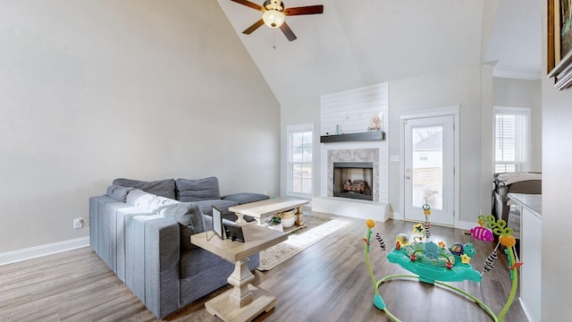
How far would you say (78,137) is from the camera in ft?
10.3

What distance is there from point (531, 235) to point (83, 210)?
4.89 meters

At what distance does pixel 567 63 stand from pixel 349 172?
188 inches

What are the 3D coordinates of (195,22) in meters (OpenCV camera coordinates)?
(-1.77, -2.69, 4.48)

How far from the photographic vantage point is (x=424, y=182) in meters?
4.36

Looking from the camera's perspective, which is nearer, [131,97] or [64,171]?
[64,171]

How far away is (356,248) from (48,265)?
3708 mm

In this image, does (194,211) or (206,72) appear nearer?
(194,211)

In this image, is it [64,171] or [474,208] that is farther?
[474,208]

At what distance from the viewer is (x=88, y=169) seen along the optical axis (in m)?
3.23

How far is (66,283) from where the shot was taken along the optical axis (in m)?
2.25

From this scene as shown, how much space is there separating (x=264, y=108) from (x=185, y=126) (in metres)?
2.22

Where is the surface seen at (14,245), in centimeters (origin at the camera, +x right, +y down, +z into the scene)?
(-326, 102, 276)

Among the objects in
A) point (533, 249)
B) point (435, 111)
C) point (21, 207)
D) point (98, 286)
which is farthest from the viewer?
point (435, 111)

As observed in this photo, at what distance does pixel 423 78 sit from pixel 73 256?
20.2 ft

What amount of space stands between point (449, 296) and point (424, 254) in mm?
550

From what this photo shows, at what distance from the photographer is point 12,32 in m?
2.73

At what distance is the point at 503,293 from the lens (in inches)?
81.0

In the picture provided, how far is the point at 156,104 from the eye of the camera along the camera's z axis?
3.96 meters

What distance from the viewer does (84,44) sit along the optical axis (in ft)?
10.5

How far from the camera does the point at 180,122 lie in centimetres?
429

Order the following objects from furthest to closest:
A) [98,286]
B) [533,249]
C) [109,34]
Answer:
[109,34] → [98,286] → [533,249]

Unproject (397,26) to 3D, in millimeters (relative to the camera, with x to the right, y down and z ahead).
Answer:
(1845, -2230, 3805)
